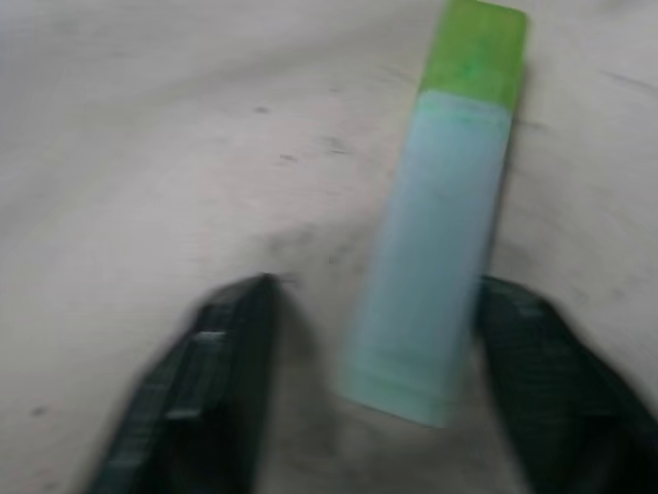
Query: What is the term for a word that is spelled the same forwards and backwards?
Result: A palindrome
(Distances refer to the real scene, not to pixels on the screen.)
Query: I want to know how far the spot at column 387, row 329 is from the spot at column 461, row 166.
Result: 4.4 cm.
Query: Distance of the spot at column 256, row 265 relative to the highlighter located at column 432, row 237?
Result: 4.3 cm.
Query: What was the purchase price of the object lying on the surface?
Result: The price of the object cannot be determined from the photo.
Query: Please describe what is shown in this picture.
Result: A blurry view shows two dark gripper fingers on either side of a flat, elongated, pale blue-green object with a bright green end, which lies on a whitish, marked surface.
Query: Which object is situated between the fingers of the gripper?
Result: A pale blue-green object with a green end
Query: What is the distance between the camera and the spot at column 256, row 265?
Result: 10.2 cm.
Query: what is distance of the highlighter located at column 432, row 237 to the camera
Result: 9.3 cm.
